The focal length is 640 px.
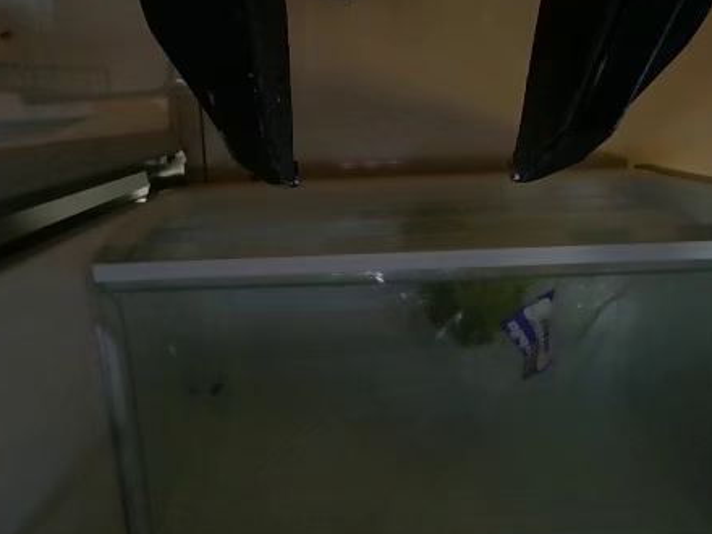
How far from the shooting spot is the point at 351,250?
44.5 cm

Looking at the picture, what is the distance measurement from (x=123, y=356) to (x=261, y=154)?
1.322 ft

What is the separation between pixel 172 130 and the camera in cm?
66.4

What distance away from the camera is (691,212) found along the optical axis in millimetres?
539

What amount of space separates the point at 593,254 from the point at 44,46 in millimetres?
359

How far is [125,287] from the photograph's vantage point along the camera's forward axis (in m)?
0.433

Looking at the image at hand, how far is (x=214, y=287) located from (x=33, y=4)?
201mm

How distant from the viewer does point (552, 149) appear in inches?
3.71

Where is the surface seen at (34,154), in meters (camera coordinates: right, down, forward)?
(-0.177, -0.062, 0.346)

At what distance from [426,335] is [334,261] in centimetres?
24.5

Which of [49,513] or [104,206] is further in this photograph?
[104,206]

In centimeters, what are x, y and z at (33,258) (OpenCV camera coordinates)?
(-18.3, -0.5, 35.7)

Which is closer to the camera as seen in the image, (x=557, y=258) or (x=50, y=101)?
(x=50, y=101)

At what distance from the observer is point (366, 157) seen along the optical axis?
71.8 centimetres

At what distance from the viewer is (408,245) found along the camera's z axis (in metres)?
0.457

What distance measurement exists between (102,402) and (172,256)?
110 millimetres

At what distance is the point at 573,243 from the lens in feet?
1.447

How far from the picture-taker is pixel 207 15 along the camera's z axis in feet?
0.230

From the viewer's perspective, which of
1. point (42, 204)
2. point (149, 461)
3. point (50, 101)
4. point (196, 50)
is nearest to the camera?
point (196, 50)

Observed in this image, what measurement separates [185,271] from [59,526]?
168mm

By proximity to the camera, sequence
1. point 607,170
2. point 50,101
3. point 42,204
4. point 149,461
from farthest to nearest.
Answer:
point 607,170 > point 149,461 > point 42,204 > point 50,101

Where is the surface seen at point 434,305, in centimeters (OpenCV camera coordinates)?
(7.7, 3.7, 63.4)

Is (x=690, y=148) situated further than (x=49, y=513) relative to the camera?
Yes
